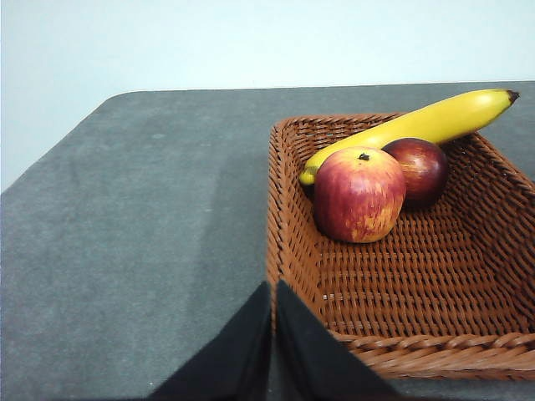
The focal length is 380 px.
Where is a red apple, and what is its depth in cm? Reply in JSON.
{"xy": [359, 185], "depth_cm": 27.1}
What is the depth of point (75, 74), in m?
0.669
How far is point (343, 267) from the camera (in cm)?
28.5
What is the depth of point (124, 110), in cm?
61.5
